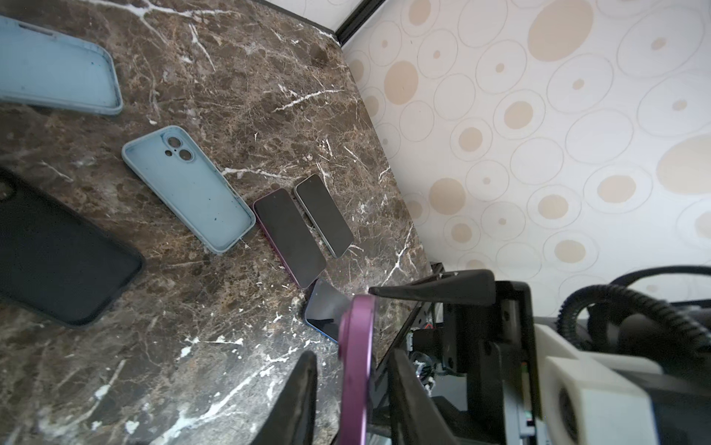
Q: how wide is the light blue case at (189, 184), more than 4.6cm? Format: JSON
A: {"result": true}
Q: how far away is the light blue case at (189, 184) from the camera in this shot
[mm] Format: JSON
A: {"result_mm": 310}
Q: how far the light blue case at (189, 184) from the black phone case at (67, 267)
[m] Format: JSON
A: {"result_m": 0.131}
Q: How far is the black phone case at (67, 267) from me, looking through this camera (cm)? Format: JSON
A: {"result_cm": 21.8}
